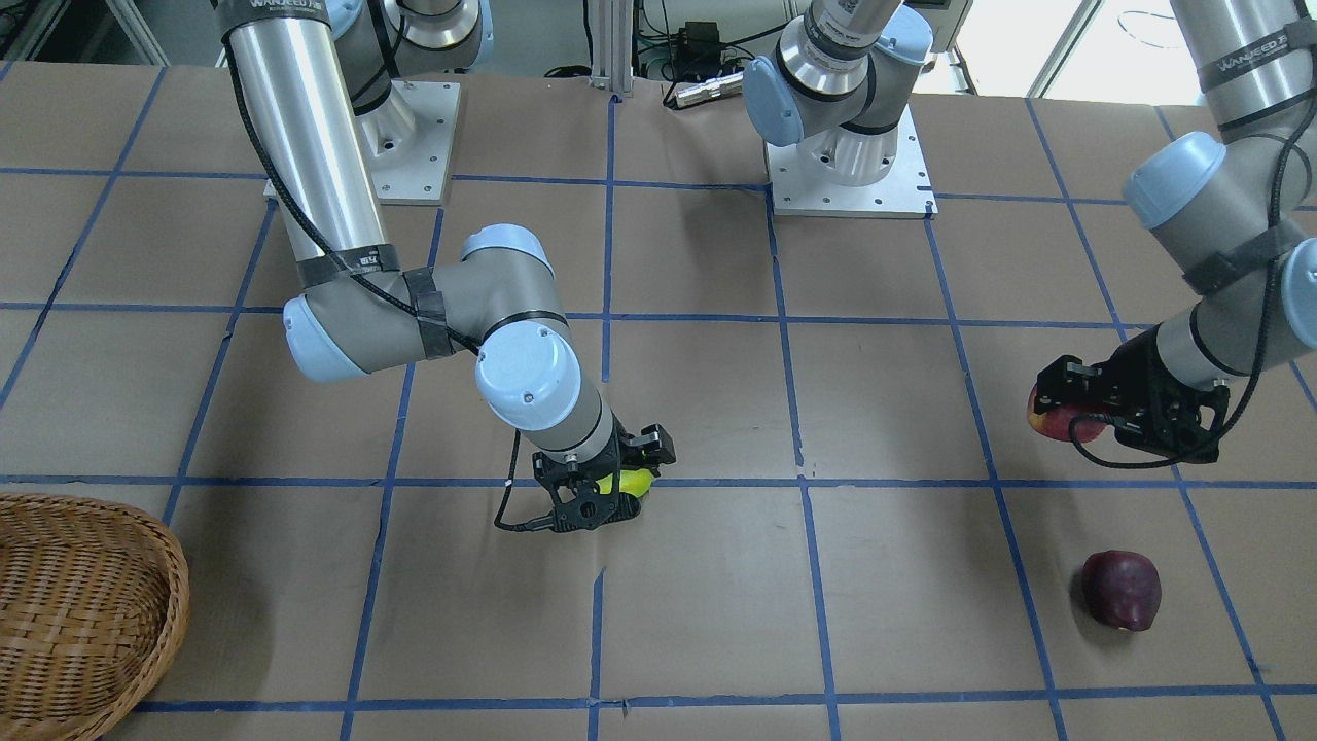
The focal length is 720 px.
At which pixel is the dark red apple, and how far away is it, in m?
(1124, 588), 0.751 m
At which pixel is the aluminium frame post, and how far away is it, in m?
(610, 21), 1.088 m
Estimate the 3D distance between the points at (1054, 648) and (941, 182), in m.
0.694
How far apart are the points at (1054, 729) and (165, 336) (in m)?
1.139
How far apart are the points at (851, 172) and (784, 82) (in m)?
0.253
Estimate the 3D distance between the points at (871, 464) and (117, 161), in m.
1.168
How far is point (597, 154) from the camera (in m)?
1.107
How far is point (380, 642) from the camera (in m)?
0.750
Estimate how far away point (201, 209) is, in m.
1.033
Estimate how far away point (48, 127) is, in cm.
109.3
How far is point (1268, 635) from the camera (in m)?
0.803
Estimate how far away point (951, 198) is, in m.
1.104
